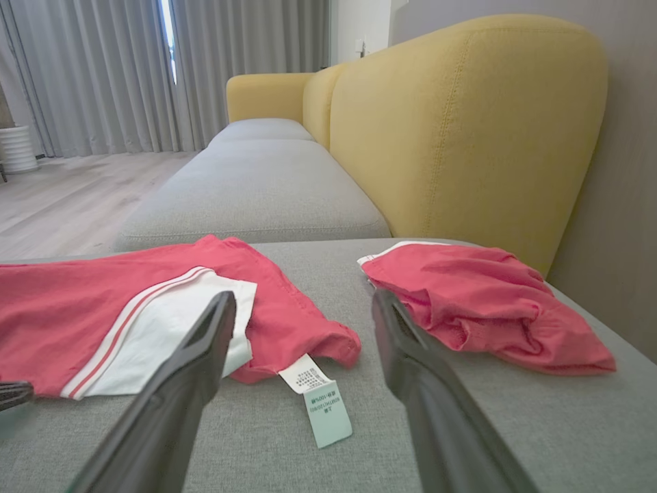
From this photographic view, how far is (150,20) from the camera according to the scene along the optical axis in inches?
119.52

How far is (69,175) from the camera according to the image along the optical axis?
2.52 metres

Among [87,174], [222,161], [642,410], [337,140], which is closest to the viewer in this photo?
[642,410]

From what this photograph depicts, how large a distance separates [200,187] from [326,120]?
1054 mm

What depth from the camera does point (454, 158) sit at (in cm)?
58.5

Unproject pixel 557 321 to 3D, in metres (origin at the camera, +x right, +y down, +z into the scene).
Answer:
(0.170, 0.056, 0.259)

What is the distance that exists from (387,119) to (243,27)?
3096 millimetres

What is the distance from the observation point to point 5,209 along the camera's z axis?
1.78 m

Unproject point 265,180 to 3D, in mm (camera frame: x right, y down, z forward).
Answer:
(-151, -156, 801)

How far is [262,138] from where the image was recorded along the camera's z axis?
1603mm

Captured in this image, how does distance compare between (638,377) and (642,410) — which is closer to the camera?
(642,410)

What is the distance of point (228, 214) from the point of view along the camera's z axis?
645 mm

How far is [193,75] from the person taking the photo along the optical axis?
3.26 metres

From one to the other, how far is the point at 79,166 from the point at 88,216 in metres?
1.60

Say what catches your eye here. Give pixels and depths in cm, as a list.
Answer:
- yellow backrest (464, 123): 56.3 cm
- garment (31, 308): 24.9 cm

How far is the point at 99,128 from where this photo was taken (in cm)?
329.1

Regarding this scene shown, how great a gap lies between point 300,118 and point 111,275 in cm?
258.9

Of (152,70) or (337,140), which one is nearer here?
(337,140)
